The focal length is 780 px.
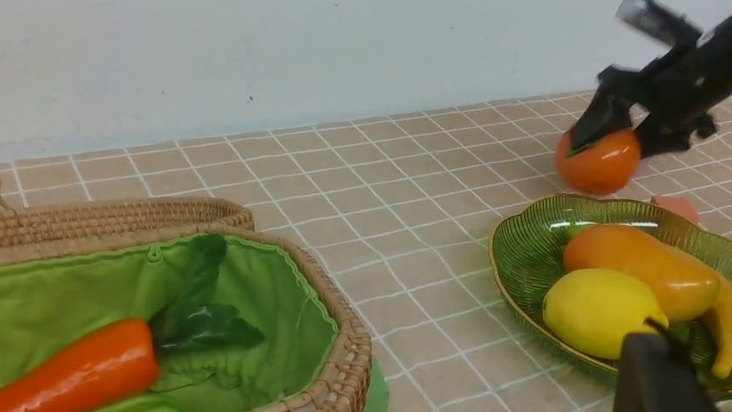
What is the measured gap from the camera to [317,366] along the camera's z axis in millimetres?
414

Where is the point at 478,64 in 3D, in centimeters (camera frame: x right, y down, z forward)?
(14.2, -17.8, 96.9)

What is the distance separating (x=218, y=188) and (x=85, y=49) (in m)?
0.172

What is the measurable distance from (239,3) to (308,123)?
16.7cm

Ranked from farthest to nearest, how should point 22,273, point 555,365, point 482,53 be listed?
1. point 482,53
2. point 555,365
3. point 22,273

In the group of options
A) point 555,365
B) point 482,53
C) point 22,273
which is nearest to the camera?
point 22,273

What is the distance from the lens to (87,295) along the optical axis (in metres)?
0.439

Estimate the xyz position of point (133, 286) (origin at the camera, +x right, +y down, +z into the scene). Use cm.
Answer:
(-13.0, 4.5, 44.9)

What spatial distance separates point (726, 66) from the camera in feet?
1.948

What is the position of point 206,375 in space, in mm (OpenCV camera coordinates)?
(-92, 99, 464)

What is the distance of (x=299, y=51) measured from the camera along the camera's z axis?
833mm

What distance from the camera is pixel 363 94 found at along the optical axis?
906mm

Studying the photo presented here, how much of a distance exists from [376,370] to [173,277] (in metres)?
0.146

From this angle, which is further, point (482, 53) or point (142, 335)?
point (482, 53)

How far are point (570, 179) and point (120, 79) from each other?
1.433 feet

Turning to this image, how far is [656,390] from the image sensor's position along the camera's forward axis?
0.312 feet

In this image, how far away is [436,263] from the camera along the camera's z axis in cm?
68.0

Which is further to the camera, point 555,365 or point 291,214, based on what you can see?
point 291,214

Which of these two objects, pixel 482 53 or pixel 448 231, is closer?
pixel 448 231

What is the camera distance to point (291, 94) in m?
0.857

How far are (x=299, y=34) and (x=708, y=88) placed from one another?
1.353 ft

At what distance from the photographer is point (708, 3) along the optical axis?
3.677 ft

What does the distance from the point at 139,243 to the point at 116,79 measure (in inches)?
14.16
